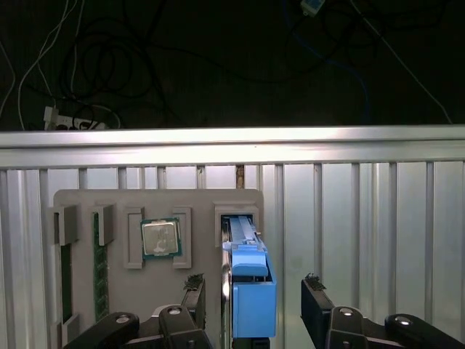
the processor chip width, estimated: 3.6 cm.
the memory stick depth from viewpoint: 26.2 cm.
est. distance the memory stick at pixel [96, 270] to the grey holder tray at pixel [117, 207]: 6.0 cm.
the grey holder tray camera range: 28.1 cm.
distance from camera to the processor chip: 27.2 cm.
